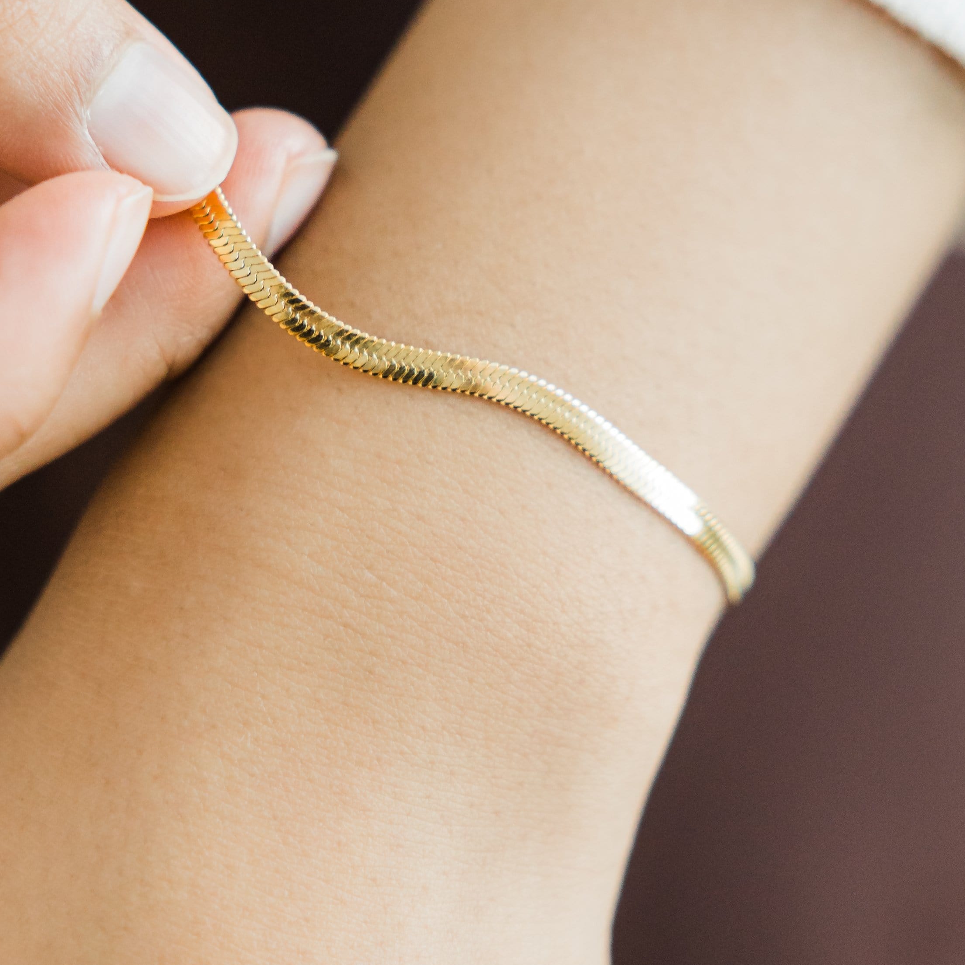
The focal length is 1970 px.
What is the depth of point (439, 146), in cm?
19.6
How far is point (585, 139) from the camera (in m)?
0.192
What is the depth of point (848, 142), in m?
0.193
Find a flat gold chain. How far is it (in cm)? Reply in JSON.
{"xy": [477, 387], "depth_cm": 18.5}
